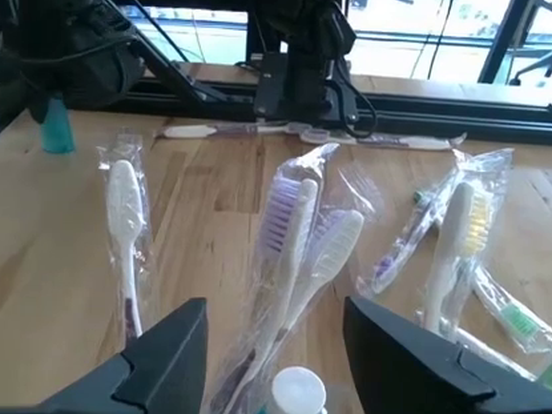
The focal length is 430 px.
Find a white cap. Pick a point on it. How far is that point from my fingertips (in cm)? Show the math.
Where the fingertips would meet: at (283, 311), depth: about 10.9 cm
White cap: at (299, 396), depth: about 17.2 cm
Forward = object depth - fingertip depth = 17.2 - 10.9 = 6.3 cm
Right of the fingertips: about 1.3 cm
Down from the fingertips: about 4.5 cm
Distance = sqrt(forward^2 + right^2 + down^2) = sqrt(6.3^2 + 1.3^2 + 4.5^2) = 7.9 cm
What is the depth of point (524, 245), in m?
0.384
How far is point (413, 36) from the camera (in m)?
3.122
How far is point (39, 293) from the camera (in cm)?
32.7
